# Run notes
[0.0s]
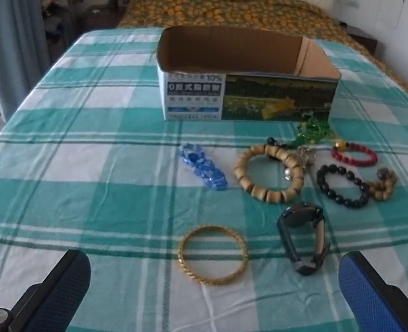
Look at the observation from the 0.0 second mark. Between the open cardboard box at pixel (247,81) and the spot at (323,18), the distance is 2.248 metres.
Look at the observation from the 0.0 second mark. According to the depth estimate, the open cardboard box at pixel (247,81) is 0.406 metres from the camera.
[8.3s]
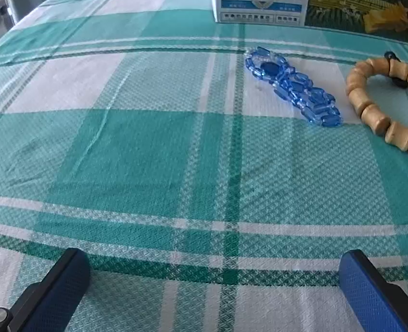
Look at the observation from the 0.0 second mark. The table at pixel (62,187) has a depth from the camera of 0.325 metres.
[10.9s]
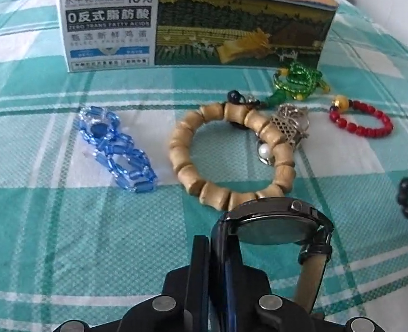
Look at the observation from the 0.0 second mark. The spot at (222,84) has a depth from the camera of 0.408 metres.
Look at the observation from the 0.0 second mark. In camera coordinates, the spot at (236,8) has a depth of 2.002 metres.
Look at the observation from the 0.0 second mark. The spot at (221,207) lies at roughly 0.320 metres from the camera.
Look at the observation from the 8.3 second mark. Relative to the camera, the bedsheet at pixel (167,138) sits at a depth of 0.157 metres.
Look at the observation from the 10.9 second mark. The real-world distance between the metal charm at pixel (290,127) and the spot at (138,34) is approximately 0.155 metres.
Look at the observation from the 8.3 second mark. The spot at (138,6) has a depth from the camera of 0.298 metres.
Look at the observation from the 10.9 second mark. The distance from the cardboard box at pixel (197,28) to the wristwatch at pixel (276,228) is 0.206 metres.
